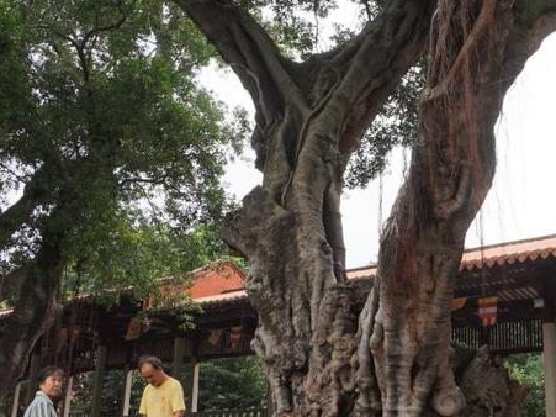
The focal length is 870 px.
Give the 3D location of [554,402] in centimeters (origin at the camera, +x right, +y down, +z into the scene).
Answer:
(409, 288, 1264)

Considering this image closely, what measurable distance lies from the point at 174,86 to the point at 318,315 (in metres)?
7.87

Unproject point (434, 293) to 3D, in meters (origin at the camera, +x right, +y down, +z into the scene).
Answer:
(1.13, 0.61, 6.20)

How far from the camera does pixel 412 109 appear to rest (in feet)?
38.5

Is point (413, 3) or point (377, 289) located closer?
point (377, 289)

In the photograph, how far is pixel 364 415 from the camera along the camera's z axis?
22.2 feet

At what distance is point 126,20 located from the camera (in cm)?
1384

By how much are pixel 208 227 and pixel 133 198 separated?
5.49 ft

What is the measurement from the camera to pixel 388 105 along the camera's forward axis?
1198 cm

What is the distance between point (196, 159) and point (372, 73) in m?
6.14

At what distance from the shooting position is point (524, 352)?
1411 centimetres

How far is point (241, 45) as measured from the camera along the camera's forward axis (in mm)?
9373

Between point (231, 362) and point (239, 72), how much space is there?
17275 millimetres

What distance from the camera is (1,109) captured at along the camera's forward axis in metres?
11.5

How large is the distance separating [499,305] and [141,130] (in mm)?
6252

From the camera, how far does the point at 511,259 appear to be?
11.8m

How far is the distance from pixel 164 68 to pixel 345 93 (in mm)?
5043

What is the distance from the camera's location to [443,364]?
6.61 m

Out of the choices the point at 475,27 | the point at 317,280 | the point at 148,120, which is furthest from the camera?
the point at 148,120

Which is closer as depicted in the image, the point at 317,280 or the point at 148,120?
the point at 317,280

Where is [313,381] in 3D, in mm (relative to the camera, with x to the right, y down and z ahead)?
(307, 1403, 7215)

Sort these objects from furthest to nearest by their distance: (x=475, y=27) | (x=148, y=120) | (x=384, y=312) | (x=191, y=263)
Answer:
(x=191, y=263)
(x=148, y=120)
(x=384, y=312)
(x=475, y=27)

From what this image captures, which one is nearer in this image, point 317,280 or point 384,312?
point 384,312
